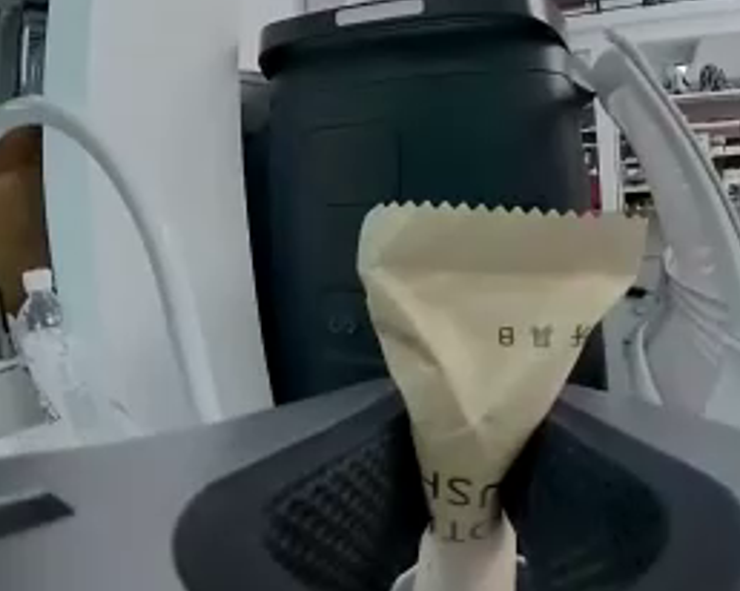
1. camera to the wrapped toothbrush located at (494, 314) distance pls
79 mm
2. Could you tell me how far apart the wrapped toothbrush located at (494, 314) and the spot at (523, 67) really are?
562 mm
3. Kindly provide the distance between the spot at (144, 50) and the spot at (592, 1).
5447 mm
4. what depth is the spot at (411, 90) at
549 mm
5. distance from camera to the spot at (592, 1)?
3863 mm
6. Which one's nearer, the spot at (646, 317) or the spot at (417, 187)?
The spot at (417, 187)
